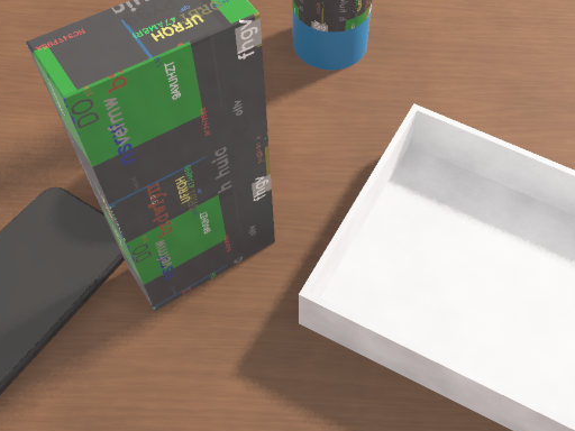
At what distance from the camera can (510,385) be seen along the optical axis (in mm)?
405

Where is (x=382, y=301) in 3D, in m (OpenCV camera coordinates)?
(0.060, 0.054, 0.436)

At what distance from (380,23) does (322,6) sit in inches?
3.80

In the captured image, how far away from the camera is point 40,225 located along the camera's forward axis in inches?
18.28

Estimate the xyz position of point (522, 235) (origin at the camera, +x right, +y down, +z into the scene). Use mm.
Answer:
(159, 13, 459)

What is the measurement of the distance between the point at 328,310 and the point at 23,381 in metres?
0.182

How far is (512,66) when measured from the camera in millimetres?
544

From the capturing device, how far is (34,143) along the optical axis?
0.510 m

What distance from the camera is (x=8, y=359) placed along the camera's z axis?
0.417 metres

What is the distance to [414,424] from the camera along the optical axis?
398mm

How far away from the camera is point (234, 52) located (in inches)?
11.98

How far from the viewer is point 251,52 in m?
0.310

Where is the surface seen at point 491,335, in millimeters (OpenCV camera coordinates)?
(126, 74, 422)

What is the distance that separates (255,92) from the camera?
0.333m
